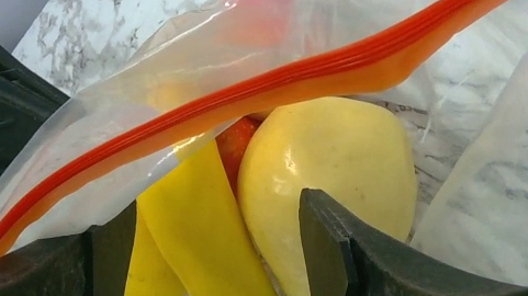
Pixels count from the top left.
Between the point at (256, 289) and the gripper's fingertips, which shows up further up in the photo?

The gripper's fingertips.

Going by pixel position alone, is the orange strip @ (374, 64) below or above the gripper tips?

Above.

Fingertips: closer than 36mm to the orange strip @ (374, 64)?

No.

